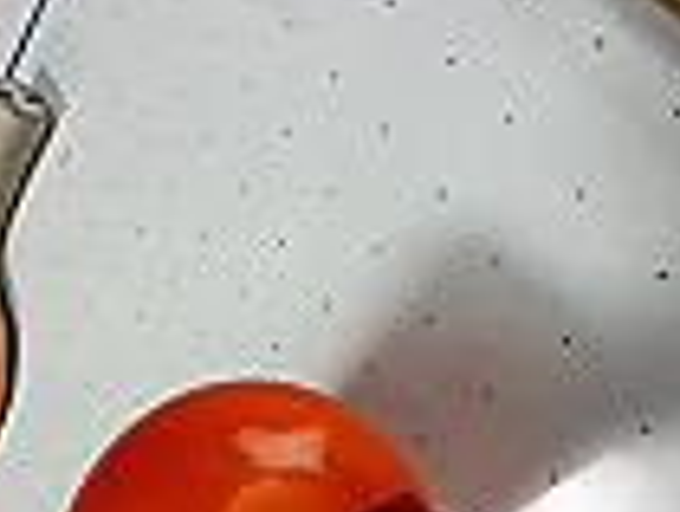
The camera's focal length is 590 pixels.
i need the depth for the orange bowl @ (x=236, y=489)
16.2 cm
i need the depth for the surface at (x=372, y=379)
17.4 cm
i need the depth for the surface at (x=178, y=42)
21.8 cm
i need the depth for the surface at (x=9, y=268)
29.2 cm
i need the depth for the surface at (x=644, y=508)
13.4 cm
